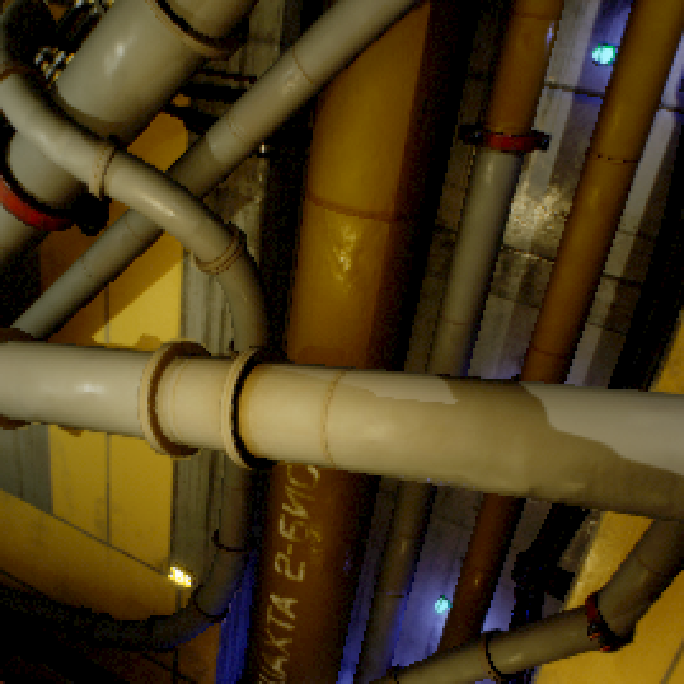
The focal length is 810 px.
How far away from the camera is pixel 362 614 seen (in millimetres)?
6179

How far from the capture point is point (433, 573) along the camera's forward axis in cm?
575

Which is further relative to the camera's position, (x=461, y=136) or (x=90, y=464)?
(x=90, y=464)

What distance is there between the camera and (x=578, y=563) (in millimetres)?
5182

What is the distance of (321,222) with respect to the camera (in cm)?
461

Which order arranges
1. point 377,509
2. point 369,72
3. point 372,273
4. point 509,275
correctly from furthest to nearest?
point 377,509 > point 509,275 > point 372,273 > point 369,72

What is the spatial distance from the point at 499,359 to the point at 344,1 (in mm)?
2154

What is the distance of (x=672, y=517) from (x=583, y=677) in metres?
2.22

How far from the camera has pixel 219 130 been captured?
4.59m

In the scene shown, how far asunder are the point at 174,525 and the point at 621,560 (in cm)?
339

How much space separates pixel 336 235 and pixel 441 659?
2670mm

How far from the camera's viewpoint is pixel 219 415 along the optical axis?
396cm

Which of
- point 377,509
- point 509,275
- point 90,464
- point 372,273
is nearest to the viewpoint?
point 372,273

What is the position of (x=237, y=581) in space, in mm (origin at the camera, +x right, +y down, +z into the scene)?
(-783, 1804, 5842)

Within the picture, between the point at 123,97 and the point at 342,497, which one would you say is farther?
the point at 342,497

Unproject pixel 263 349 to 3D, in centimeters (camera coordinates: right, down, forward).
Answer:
(-41, 7, 416)

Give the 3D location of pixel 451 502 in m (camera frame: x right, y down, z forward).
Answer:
(0.74, 1.12, 5.51)

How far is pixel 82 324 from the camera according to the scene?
6091 millimetres

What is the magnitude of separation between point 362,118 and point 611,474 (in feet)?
7.17

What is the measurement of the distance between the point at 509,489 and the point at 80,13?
3860 millimetres

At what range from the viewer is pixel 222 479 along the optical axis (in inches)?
218

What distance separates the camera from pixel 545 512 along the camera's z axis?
5199mm

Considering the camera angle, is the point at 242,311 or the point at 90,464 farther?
the point at 90,464
